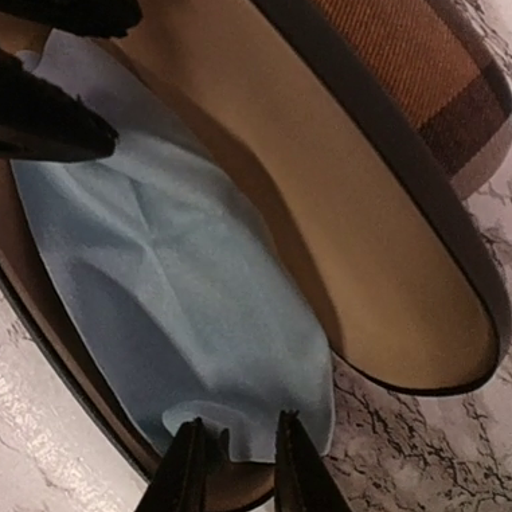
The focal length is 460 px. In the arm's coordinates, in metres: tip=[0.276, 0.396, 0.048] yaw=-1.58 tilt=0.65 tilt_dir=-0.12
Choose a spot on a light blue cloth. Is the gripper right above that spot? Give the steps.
Light blue cloth: at (187, 312)
Going straight down, the gripper lands at: (234, 421)
Gap right in the picture: about -0.012 m
Gap up in the picture: about 0.030 m
Picture right, in the arm's axes = (cos(yaw), sin(yaw)) = (cos(-1.58), sin(-1.58)) = (-0.009, -1.000)
Picture up, in the arm's axes = (-sin(yaw), cos(yaw)) = (1.000, -0.009)
Move = gap right * picture right + gap up * picture up = -0.012 * (-0.009, -1.000) + 0.030 * (1.000, -0.009) = (0.030, 0.012) m
Target = tip + move = (0.276, 0.396) + (0.030, 0.012) = (0.306, 0.408) m
Distance to move = sqrt(0.030^2 + 0.012^2) = 0.032 m
Lined up (within 0.02 m)? 0.032 >= 0.02, so no
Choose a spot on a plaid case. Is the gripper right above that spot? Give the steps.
Plaid case: at (405, 30)
Going straight down, the gripper lands at: (234, 421)
Gap right in the picture: about 0.045 m
Gap up in the picture: about 0.101 m
Picture right, in the arm's axes = (cos(yaw), sin(yaw)) = (cos(-1.58), sin(-1.58)) = (-0.009, -1.000)
Picture up, in the arm's axes = (-sin(yaw), cos(yaw)) = (1.000, -0.009)
Move = gap right * picture right + gap up * picture up = 0.045 * (-0.009, -1.000) + 0.101 * (1.000, -0.009) = (0.101, -0.046) m
Target = tip + move = (0.276, 0.396) + (0.101, -0.046) = (0.377, 0.350) m
Distance to move = sqrt(0.101^2 + (-0.046)^2) = 0.111 m
Lined up (within 0.02 m)? 0.111 >= 0.02, so no
